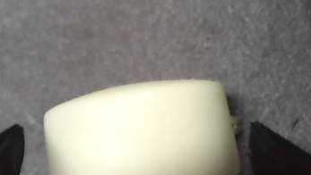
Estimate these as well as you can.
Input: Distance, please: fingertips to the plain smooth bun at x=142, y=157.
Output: Measured from the fingertips, the plain smooth bun at x=142, y=157 is 0.009 m away.
